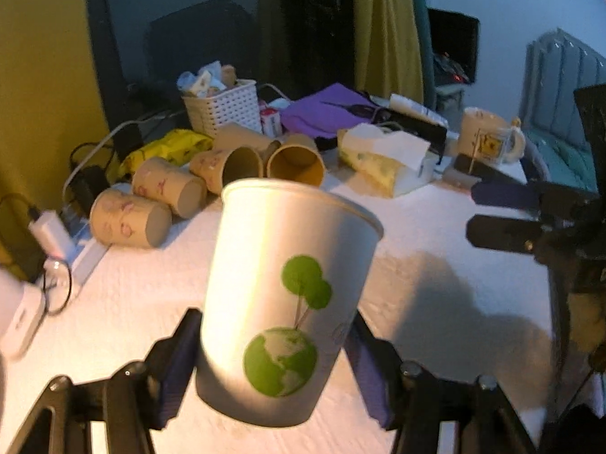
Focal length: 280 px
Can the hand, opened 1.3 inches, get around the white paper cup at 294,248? Nope
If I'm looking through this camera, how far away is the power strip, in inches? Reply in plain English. The estimated depth of the power strip from the camera is 11.3 inches.
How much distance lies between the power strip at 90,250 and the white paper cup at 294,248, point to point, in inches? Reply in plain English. The estimated distance from the white paper cup at 294,248 to the power strip at 90,250 is 12.0 inches.
